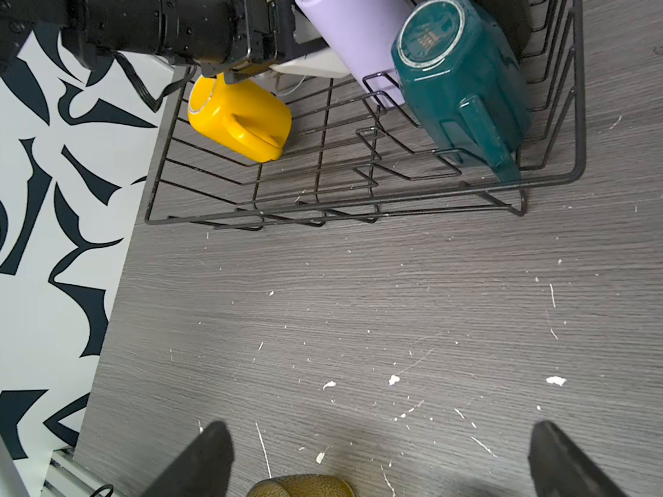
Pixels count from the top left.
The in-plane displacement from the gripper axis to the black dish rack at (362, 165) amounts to 0.030 m to the left and 0.055 m down.
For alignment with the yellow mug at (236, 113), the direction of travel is left.
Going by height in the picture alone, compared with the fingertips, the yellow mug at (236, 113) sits higher.
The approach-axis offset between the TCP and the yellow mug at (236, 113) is 0.360 m.
